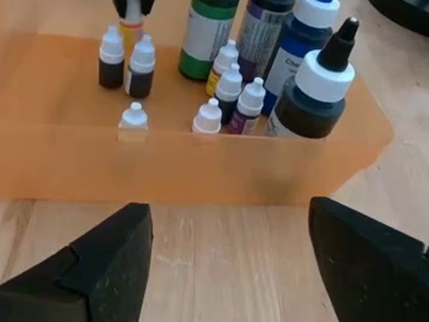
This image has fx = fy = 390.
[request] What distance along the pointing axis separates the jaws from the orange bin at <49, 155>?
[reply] approximately 3.2 inches
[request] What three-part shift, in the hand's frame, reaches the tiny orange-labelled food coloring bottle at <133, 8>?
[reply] left 2.1 inches / up 2.0 inches / forward 7.9 inches
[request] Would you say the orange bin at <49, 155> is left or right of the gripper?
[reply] left
